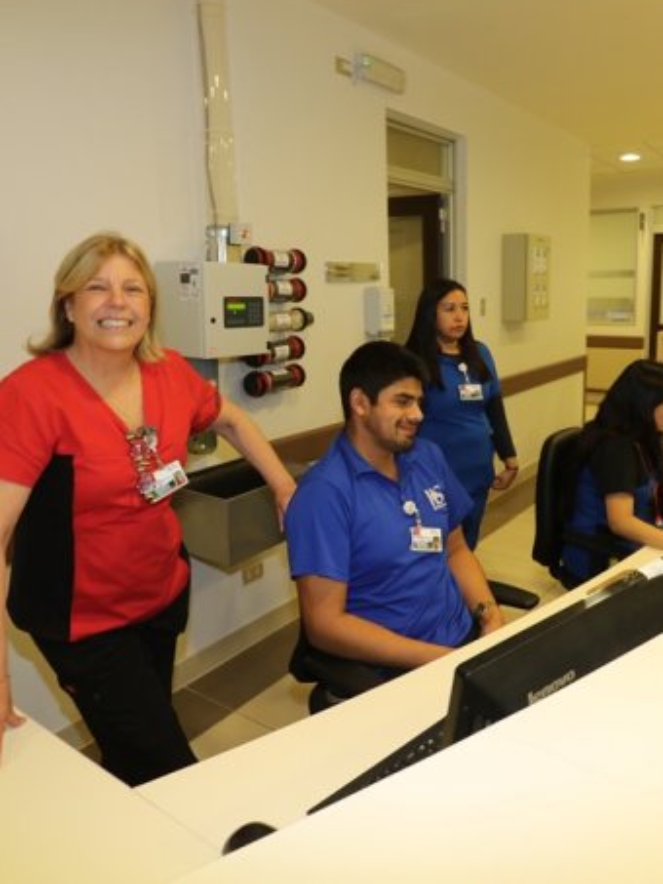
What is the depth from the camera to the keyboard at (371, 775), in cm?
85.9
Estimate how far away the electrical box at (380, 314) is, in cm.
350.6
